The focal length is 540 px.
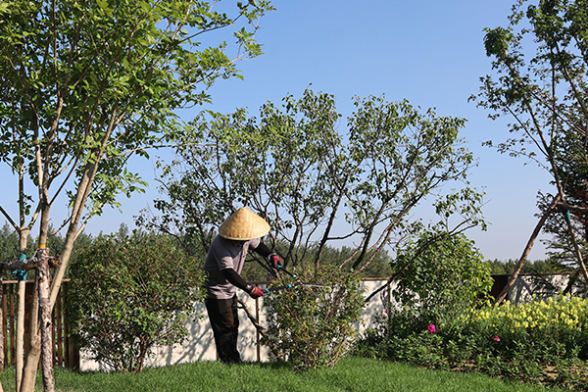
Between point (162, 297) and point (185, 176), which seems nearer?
point (162, 297)

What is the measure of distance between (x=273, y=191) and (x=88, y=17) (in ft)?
22.2

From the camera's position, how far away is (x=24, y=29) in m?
6.27

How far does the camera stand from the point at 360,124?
12.0m

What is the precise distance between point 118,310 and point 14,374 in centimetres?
196

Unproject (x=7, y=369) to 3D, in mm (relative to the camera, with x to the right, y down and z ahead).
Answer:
(-4129, 2506, 7793)

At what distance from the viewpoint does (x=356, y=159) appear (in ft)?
39.1

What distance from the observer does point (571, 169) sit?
14.4m

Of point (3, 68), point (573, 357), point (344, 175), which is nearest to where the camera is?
point (3, 68)

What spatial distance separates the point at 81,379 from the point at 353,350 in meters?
4.44

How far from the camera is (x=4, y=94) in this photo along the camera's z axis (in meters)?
6.89

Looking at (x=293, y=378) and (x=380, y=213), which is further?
(x=380, y=213)

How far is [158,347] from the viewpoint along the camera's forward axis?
27.9 ft

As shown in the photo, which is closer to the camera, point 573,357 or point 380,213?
point 573,357

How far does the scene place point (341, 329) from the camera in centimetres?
748

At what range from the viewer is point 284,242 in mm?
14750

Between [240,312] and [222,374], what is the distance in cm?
253

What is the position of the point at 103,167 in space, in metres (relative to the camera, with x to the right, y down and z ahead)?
(-2.56, -0.39, 7.26)

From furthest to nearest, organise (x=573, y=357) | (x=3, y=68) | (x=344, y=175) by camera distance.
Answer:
(x=344, y=175)
(x=573, y=357)
(x=3, y=68)

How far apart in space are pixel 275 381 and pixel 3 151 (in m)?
4.63

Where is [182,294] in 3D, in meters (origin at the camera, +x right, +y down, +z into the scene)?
(-1.49, 1.32, 7.27)

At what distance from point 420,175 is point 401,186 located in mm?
514

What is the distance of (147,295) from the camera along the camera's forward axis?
7086 mm
